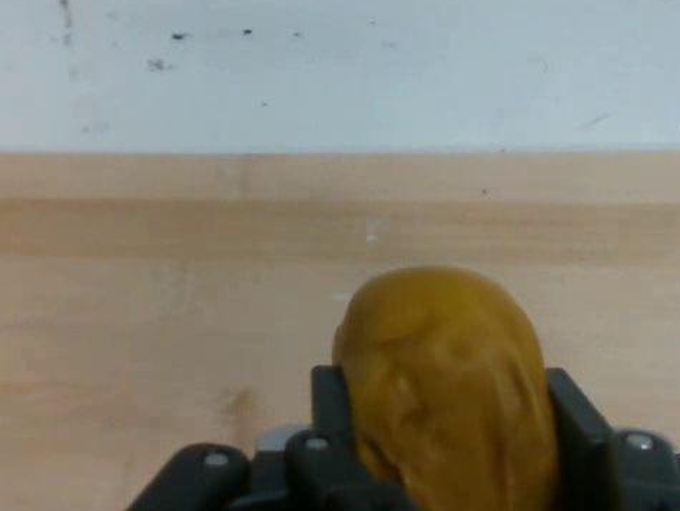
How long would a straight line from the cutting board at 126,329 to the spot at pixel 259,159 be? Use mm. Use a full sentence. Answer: As the crow flies, the cutting board at 126,329 to the spot at pixel 259,159 is 81 mm.
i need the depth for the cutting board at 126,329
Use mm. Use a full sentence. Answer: The distance between the lens and the cutting board at 126,329 is 309 mm.
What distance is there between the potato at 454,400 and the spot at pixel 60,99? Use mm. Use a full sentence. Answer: distance from the potato at 454,400 to the spot at pixel 60,99 is roughly 248 mm
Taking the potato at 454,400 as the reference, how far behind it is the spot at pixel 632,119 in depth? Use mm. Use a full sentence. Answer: The difference in camera distance, the spot at pixel 632,119 minus the potato at 454,400, is 176 mm.
